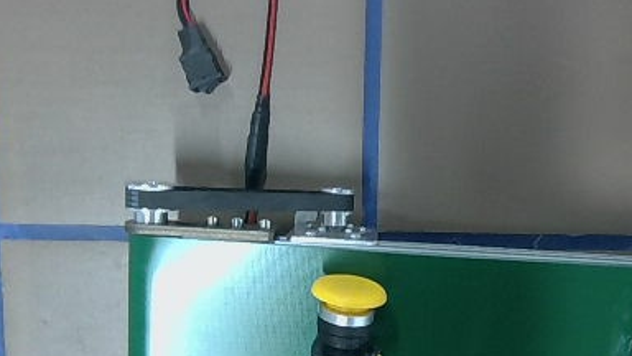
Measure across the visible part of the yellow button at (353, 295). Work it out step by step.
True size ≈ 4.0 cm
Opposite edges: (311, 289), (386, 300)
Size in the image = √((386 − 311)² + (300 − 289)²) = 76 px
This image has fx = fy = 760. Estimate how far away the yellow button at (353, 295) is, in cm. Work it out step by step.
Depth = focal length × true size / size in the image = 760 × 4.0 / 76 = 40.0 cm
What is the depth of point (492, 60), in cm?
46.0
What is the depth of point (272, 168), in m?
0.47
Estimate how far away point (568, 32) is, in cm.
45.8
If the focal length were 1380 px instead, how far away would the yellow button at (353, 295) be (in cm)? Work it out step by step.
Depth = focal length × true size / size in the image = 1380 × 4.0 / 76 = 72.6 cm
